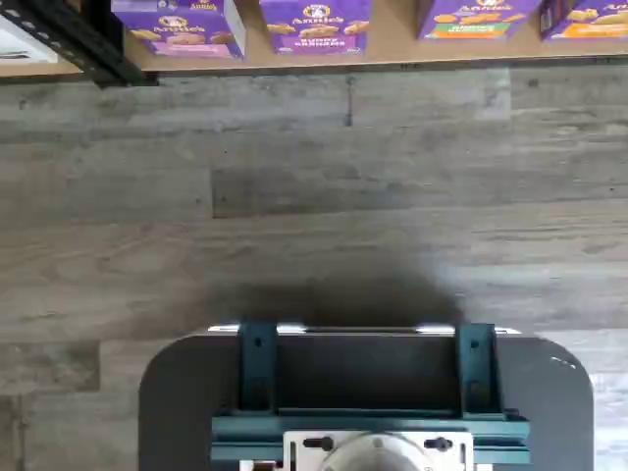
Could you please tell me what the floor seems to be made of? The floor seems to be made of greyish wood or wood-look planks.
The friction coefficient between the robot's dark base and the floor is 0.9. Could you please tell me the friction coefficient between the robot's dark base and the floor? It is 0.9.
Which one is deeper in the image, point (172,120) or point (200,400)? Answer in a sentence. Point (172,120), it's more distant.
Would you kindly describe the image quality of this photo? The photo is fairly well lit but slightly soft, so the small print is hard to read.
How far into the scene is point (296,108), counting from the camera? Tell me briefly. 993 mm or so.
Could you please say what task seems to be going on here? A robot seems to be positioned in front of a shelf of packaged snacks, perhaps to pick or stock them.
How far is the bottom shelf at (393,50) located from point (62,216)? Tell me briefly. Estimated: 609 mm.
Tell which is farther away: point (127,58) or point (62,216). Tell me briefly. Looks like point (62,216).
